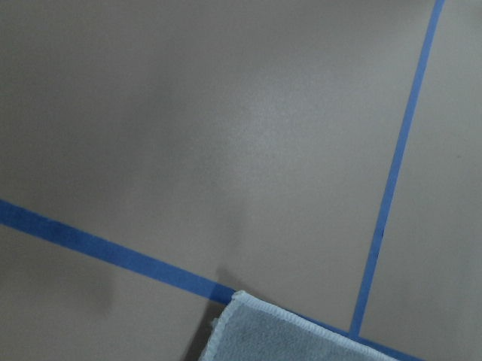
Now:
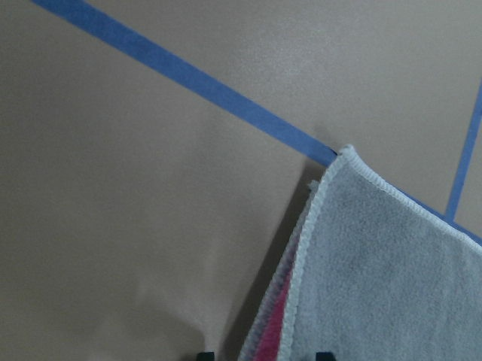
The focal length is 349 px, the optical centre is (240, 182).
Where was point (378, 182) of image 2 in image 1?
[278, 312]
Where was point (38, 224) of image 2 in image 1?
out of view
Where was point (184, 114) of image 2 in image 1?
[92, 280]
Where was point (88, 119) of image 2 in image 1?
[4, 297]
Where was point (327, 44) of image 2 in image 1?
[228, 199]
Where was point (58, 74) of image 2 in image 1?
out of view
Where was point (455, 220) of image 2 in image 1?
[360, 335]
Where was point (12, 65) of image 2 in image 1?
out of view
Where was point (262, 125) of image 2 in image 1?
[166, 278]
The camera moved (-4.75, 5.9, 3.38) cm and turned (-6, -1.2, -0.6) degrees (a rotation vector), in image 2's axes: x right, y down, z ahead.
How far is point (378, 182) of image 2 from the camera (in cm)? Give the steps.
Match in image 1: (278, 312)
Lens distortion: small
Without the rotation = (278, 312) rotated by (6, 1.2, 0.6) degrees = (283, 272)
Shift in x = 283 - 378 = -95 px
Pixels from centre = 283 - 240 = 43 px
Depth = (focal length * move right - pixels from centre * move ahead) / shift = (349 * (-4.75) - 43 * 3.38) / (-95) = (-1657.75 - 145.34) / (-95) = -1803.09 / (-95) = 19.0 cm
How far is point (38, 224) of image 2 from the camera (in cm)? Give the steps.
Match in image 1: out of view, so can't triangulate
Estimated depth ~ 12.7 cm
